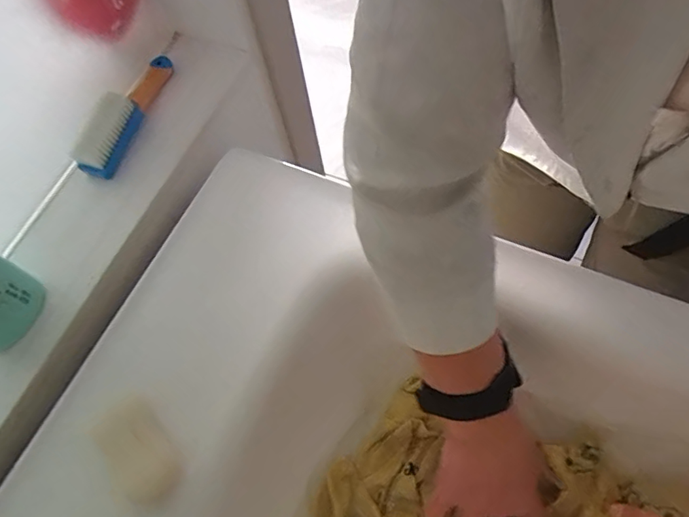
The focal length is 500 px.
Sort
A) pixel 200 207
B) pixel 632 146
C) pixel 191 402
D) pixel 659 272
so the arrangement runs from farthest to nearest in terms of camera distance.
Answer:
pixel 659 272
pixel 200 207
pixel 191 402
pixel 632 146

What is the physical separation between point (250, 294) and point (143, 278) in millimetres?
101

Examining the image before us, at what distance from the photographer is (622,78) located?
0.229 meters

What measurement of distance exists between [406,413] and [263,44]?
1.370 feet

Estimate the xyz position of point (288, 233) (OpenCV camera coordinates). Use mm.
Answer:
(-55, -24, 488)

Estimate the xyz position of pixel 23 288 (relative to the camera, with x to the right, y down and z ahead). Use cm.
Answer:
(-27.6, 2.6, 42.9)

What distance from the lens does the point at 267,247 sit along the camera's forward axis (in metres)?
0.480

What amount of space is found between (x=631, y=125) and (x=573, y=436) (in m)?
0.308

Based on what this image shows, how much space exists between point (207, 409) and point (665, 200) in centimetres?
36.0

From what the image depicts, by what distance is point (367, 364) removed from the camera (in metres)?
0.510

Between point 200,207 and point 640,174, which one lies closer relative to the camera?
point 640,174

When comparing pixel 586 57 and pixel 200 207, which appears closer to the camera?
pixel 586 57

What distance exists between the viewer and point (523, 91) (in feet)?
0.830

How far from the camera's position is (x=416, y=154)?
0.849 feet

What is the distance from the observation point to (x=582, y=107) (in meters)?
0.251

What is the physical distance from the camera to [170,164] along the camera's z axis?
0.500 metres

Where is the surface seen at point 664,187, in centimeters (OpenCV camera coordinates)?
(18.1, -4.0, 28.6)

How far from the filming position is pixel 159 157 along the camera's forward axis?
50.5 cm

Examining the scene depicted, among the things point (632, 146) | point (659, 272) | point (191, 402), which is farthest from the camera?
point (659, 272)

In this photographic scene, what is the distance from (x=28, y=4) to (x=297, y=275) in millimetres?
324

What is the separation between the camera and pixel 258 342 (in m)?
0.445

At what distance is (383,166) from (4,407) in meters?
0.389

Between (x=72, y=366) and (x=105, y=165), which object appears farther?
(x=105, y=165)
